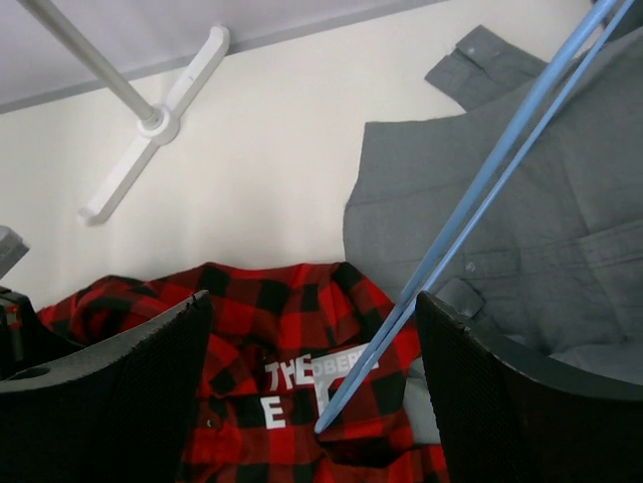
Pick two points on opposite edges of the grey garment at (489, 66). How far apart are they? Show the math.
Actual span ≈ 11.0 cm
Edges: (456, 100), (511, 45)
Apparent span = √((511 - 456)² + (100 - 45)²) = 78 px
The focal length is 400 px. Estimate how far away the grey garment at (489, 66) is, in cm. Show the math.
Depth = focal length × actual span / apparent span = 400 × 11.0 / 78 = 56.4 cm
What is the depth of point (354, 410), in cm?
40.6
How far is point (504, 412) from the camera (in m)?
0.077
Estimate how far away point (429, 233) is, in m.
0.496
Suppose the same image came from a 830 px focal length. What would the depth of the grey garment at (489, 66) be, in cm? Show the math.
Depth = focal length × actual span / apparent span = 830 × 11.0 / 78 = 117.1 cm
